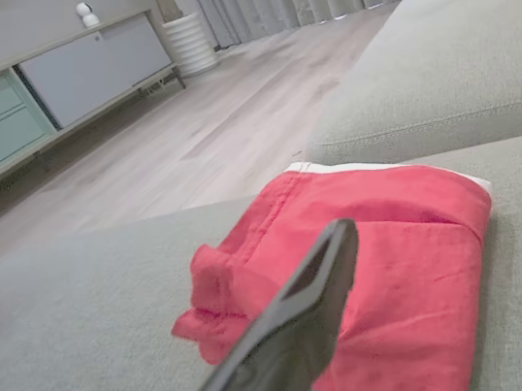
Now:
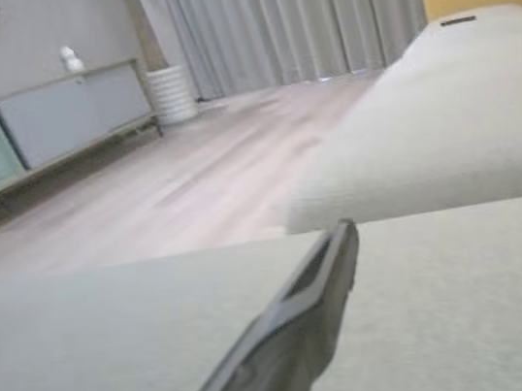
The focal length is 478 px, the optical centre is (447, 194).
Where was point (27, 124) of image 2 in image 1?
[53, 84]
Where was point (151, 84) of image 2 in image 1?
[168, 35]
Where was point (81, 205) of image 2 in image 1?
[114, 160]
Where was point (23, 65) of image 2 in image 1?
[41, 25]
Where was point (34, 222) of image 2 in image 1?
[73, 180]
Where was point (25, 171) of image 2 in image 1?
[57, 130]
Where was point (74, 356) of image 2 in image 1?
[104, 312]
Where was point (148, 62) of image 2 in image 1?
[163, 12]
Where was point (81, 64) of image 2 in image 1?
[97, 19]
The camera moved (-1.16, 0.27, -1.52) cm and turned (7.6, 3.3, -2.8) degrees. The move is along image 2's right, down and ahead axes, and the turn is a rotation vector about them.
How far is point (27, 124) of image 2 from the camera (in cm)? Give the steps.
Same point in image 1: (53, 84)
Lens distortion: too large to triangulate
Depth ≈ 209.8 cm
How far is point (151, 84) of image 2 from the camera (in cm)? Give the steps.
Same point in image 1: (168, 35)
Lens distortion: small
Corrected for the turn = (168, 35) rotated by (-7.6, -3.3, 2.8) degrees = (148, 85)
Parallax in x = 148 − 151 = -3 px, too small to triangulate
Depth ≈ 303.4 cm
